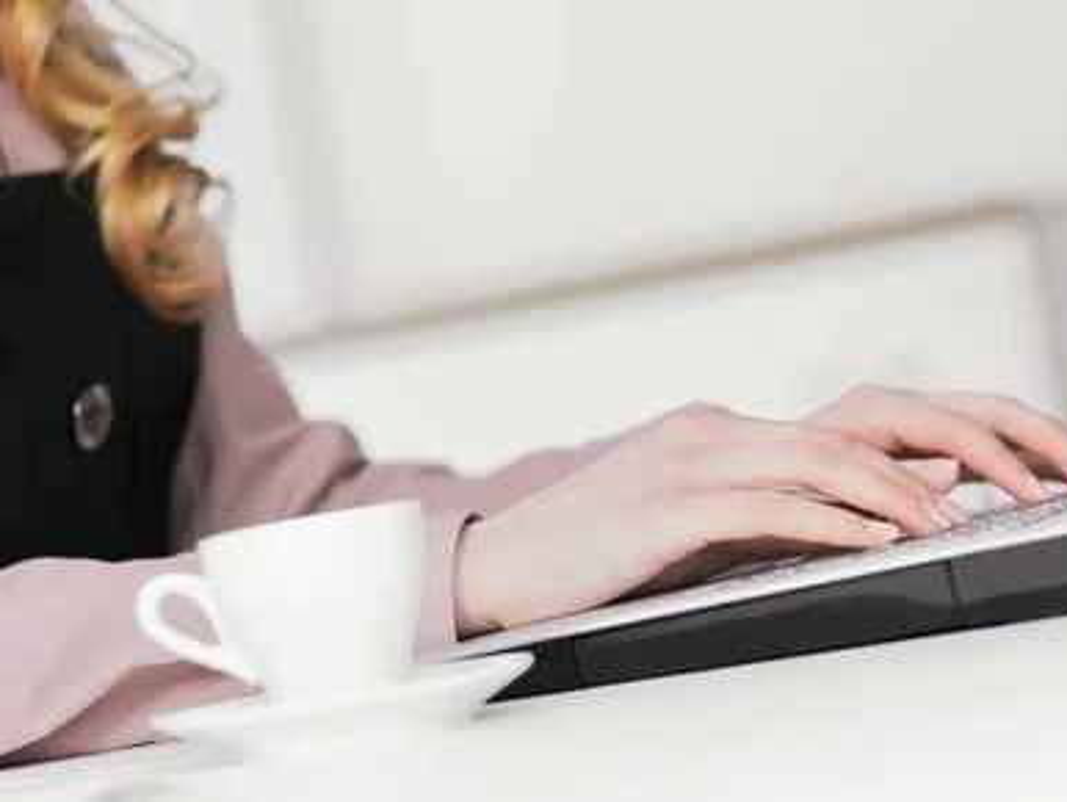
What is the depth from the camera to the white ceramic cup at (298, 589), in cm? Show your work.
Edges: (137, 625), (425, 576)
Actual size parallel to the image plane ≈ 9.4 cm
Size in pixels = √((425 − 137)² + (625 − 576)²) = 292 px
Focal length ≈ 3970 px
Distance = focal length × actual size ÷ size in pixels = 3970 × 9.4 ÷ 292 = 127.8 cm
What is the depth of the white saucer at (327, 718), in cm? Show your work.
Edges: (158, 730), (535, 662)
Actual size parallel to the image plane ≈ 11.9 cm
Size in pixels = √((535 − 158)² + (730 − 662)²) = 383 px
Distance = focal length × actual size ÷ size in pixels = 3970 × 11.9 ÷ 383 = 123.3 cm
